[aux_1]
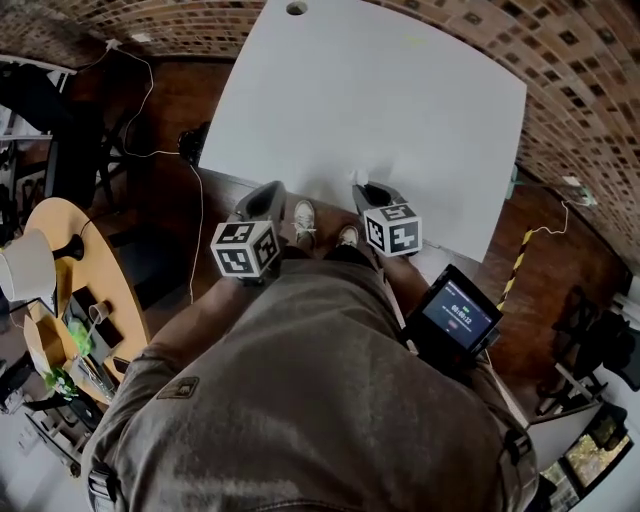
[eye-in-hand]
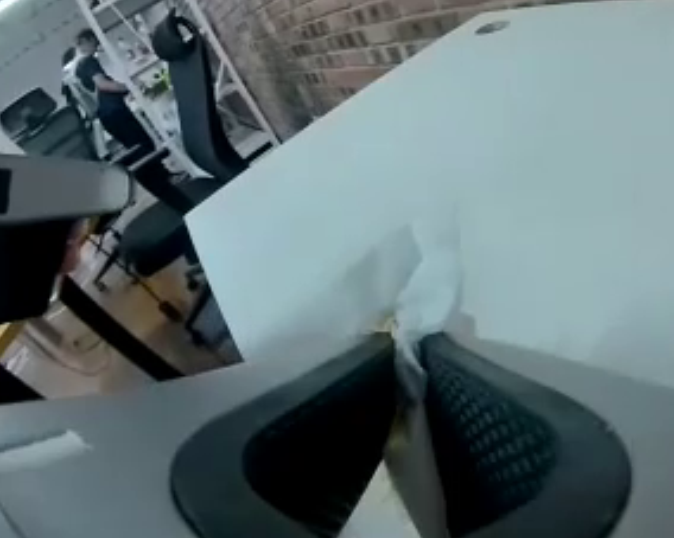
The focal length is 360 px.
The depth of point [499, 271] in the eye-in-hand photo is eighteen centimetres.
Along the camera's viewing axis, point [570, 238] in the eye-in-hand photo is sixteen centimetres out.
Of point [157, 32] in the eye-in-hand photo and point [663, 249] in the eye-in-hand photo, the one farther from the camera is point [157, 32] in the eye-in-hand photo.
